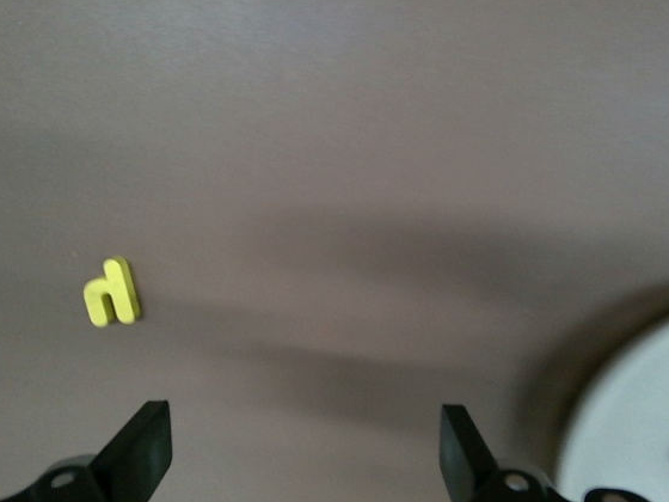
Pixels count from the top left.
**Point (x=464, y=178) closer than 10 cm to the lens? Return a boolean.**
false

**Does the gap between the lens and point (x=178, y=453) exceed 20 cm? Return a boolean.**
true

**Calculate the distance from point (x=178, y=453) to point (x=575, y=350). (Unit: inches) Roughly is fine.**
My estimate is 9 in.

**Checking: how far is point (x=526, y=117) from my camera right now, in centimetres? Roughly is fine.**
Looks like 21 cm.

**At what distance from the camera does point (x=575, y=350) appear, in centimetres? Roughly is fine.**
Looks like 24 cm.

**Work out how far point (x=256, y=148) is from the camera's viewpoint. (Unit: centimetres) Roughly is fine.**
22 cm from the camera.

